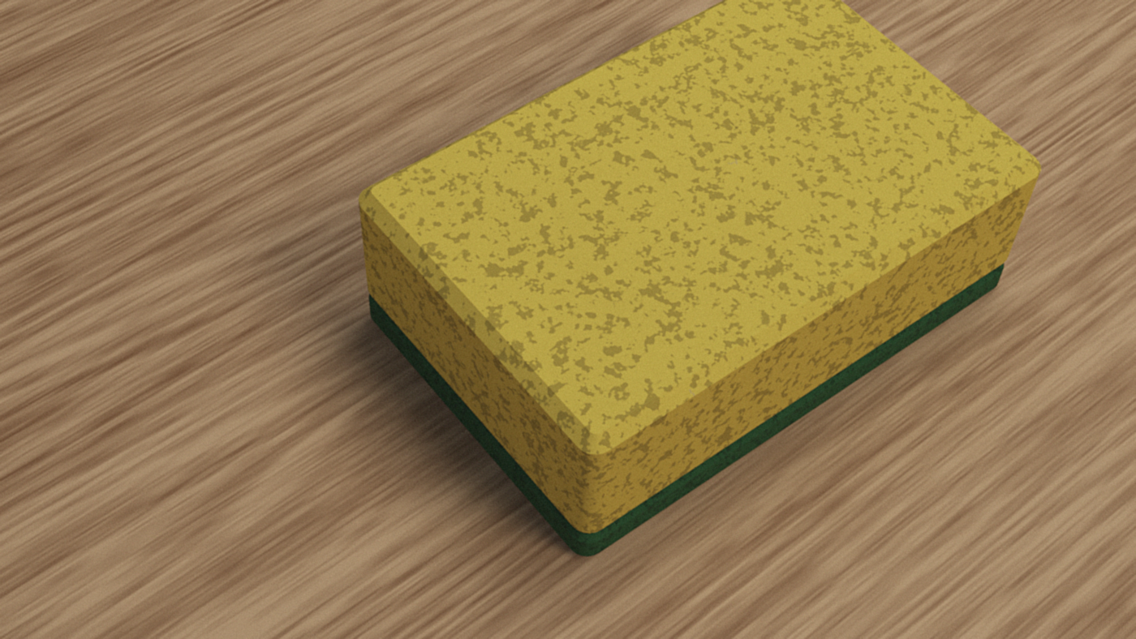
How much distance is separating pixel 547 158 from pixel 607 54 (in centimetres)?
6.5

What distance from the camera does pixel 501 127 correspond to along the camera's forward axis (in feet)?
0.858

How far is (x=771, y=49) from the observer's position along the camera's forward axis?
274 millimetres

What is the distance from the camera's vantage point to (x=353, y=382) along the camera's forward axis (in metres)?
0.269

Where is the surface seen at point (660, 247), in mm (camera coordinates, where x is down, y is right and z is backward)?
(-11, 14, -248)

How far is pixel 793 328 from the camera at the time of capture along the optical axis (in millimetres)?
241

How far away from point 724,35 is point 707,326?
0.060 metres

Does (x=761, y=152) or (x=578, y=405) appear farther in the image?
(x=761, y=152)

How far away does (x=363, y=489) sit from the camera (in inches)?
10.13

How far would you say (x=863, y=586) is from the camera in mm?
250

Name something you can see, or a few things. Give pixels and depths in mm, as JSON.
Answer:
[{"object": "sponge", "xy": [688, 251], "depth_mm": 247}]

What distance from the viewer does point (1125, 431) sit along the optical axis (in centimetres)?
26.8

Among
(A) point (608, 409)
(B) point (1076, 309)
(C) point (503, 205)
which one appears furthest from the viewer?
(B) point (1076, 309)

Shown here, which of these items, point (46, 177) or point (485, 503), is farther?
point (46, 177)

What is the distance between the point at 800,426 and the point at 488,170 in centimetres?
6.4

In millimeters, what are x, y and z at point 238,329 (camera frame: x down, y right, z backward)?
(2, -54, -275)

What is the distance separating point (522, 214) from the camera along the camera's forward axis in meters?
0.251

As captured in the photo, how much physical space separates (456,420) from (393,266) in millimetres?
28
